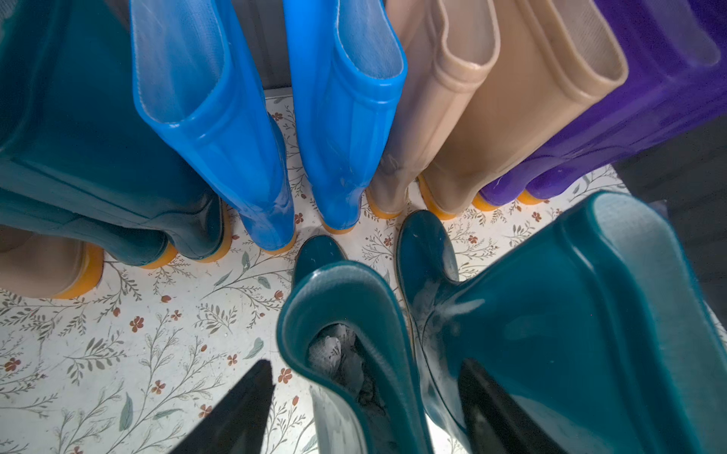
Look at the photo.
Advance the TCP 0.042m along its approach direction: would it remain short of the teal boot at x=581, y=320? Write 1 for yes and 0 for no. 0
The teal boot at x=581, y=320 right of the gripper? Write 1 for yes and 0 for no. 1
